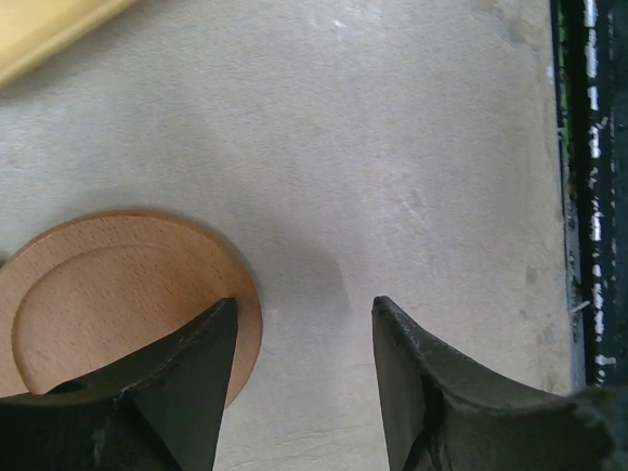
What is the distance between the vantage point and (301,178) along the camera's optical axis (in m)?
0.152

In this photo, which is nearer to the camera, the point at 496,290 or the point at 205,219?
the point at 205,219

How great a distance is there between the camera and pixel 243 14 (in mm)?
134

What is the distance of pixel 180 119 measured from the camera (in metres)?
0.139

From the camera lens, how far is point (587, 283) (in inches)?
7.59

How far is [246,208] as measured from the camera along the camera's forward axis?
15.1cm

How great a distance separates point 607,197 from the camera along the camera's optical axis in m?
0.180

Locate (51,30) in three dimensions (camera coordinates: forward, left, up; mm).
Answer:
(122, 75, 58)

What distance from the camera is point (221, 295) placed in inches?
6.00

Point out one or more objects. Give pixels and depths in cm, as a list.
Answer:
- light orange-brown coaster [106, 299]: 14.4 cm

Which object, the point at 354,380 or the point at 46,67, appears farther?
the point at 354,380

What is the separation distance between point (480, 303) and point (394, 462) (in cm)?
9.8

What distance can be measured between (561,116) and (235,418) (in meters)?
0.183

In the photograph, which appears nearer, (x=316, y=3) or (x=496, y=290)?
(x=316, y=3)

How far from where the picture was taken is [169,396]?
0.083 meters

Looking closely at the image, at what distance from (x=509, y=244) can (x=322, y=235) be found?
84 mm

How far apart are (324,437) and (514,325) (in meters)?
0.102

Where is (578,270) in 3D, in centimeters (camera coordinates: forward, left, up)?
(19.0, -12.3, -1.6)
